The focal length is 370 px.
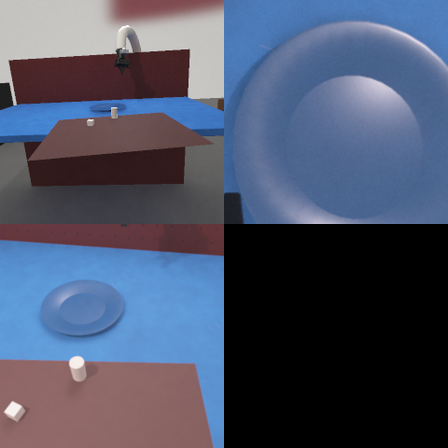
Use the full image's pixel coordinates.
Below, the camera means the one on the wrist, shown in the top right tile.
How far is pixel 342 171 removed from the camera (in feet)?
1.041

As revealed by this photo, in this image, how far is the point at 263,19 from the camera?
31.4 cm

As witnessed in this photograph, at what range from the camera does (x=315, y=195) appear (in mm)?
307

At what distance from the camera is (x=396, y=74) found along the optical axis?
1.118 feet

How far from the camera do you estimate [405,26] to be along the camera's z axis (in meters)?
0.360
